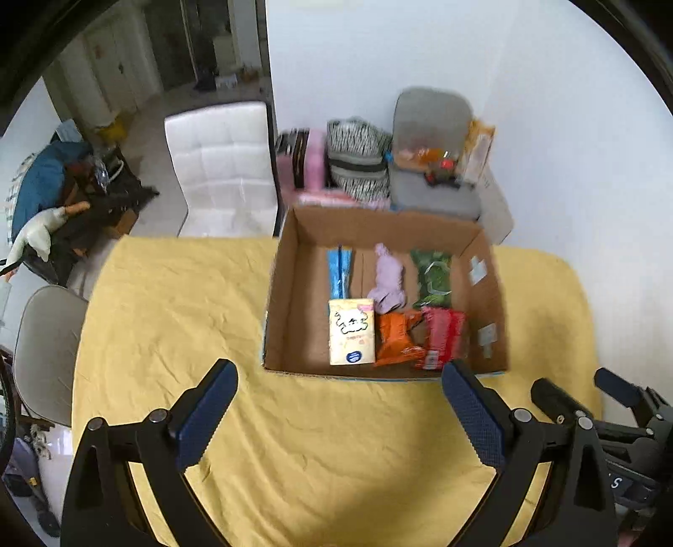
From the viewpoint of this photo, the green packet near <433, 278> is 393 millimetres away.
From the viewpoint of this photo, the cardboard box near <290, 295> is 411 millimetres away.
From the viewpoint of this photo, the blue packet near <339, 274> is 417 millimetres away.
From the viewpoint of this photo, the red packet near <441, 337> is 357 millimetres away.
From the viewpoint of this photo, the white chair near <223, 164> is 729 millimetres away.
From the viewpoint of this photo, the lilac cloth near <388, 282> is 402 millimetres away.
